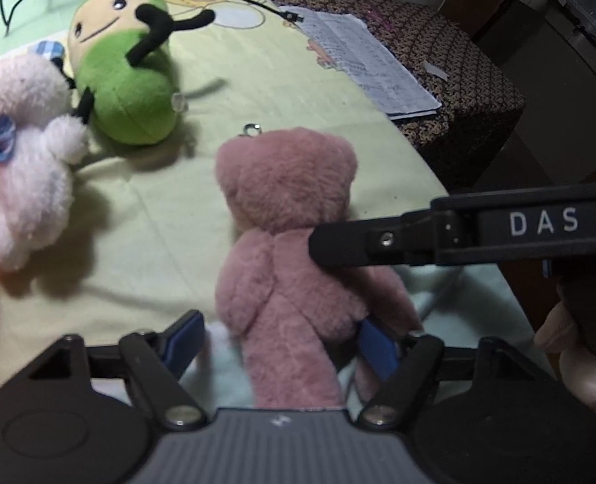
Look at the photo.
[request] Need depth of the point at (75, 209) from the camera. Round it.
[reply] 17 cm
[request] Need depth of the point at (470, 297) from the camera. Round it.
[reply] 23 cm
[request] Need depth of the point at (156, 327) from the camera. Round it.
[reply] 16 cm
[request] Need depth of the point at (167, 21) from the camera. Round it.
[reply] 15 cm
[request] Need depth of the point at (365, 66) from the camera. Round it.
[reply] 52 cm
[request] Need depth of the point at (390, 142) from the camera. Round it.
[reply] 27 cm
[request] Tell me the distance from the viewpoint to the point at (399, 269). Round it.
[reply] 21 cm
